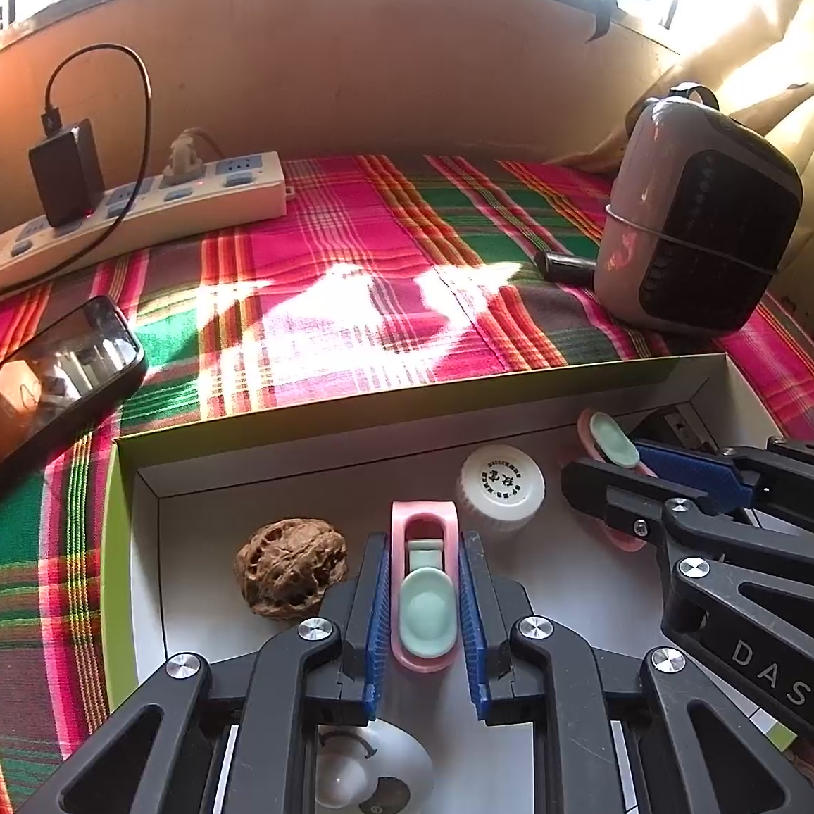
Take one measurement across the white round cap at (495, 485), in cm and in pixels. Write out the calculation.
Actual span ≈ 2.6 cm
Endpoints: (464, 464), (536, 512)
Span in pixels = √((536 − 464)² + (512 − 464)²) = 87 px
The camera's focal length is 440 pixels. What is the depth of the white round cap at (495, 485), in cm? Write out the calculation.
Distance from the camera = focal length × actual span ÷ span in pixels = 440 × 2.6 ÷ 87 = 13.1 cm
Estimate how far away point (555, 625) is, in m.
0.08
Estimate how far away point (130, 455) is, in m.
0.10
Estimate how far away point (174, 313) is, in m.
0.18
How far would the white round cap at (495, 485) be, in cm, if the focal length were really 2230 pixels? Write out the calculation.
Distance from the camera = focal length × actual span ÷ span in pixels = 2230 × 2.6 ÷ 87 = 66.6 cm
